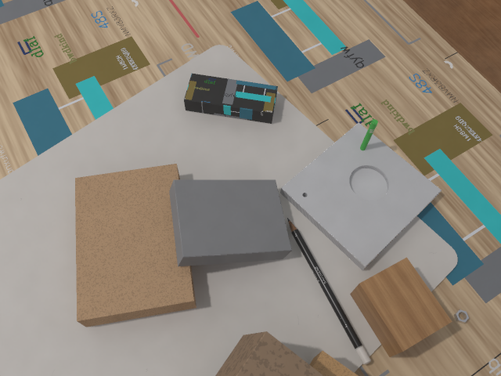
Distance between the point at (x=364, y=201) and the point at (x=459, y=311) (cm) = 12.4
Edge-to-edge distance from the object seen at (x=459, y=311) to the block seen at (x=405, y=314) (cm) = 2.2
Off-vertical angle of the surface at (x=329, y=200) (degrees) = 90
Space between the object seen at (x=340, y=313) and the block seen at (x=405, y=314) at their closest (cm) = 1.4
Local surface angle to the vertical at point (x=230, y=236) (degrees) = 73
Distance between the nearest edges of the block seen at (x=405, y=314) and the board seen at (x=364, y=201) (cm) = 1.2
